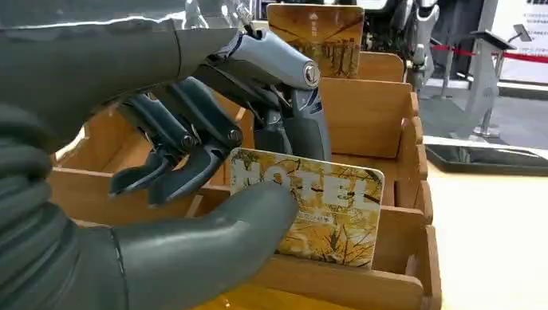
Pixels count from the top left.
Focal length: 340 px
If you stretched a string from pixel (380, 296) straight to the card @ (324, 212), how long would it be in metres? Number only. 0.036
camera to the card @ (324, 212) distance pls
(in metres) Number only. 0.112
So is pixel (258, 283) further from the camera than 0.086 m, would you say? Yes
